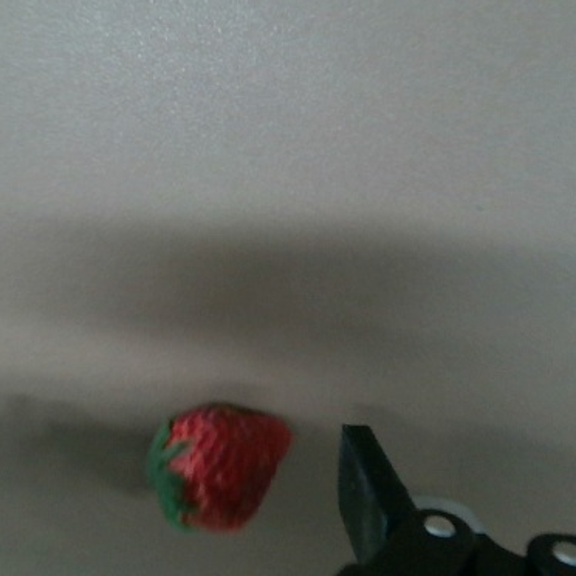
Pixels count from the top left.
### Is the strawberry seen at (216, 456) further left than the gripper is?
no

